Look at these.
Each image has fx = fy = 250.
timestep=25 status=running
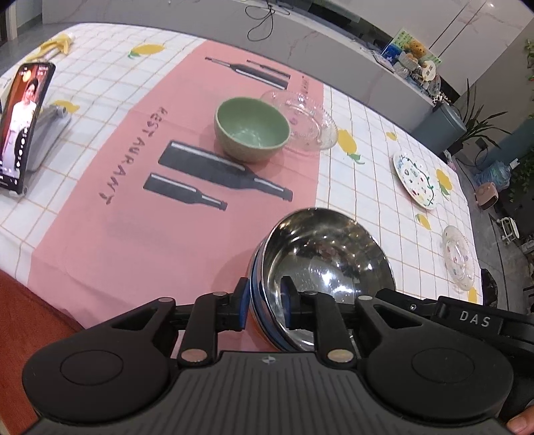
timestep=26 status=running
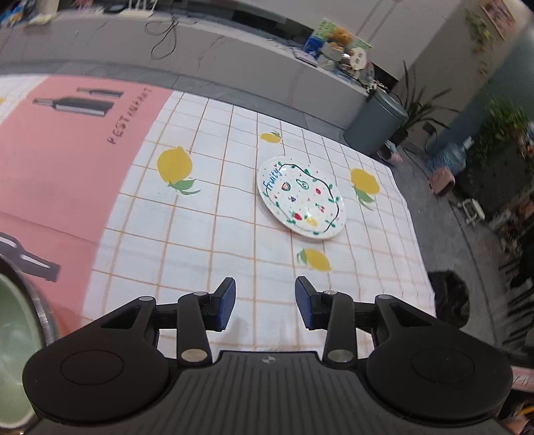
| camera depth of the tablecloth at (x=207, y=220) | 274 mm. |
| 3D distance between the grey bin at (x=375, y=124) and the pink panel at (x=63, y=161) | 1457 mm. |
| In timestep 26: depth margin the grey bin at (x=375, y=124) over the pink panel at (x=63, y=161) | 1043 mm. |
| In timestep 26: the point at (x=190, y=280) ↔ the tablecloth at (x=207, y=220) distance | 73 mm. |
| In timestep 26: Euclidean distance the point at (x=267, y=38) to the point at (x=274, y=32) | 67 mm. |
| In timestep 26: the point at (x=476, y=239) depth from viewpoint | 1803 mm. |
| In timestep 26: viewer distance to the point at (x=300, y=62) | 1146 mm. |
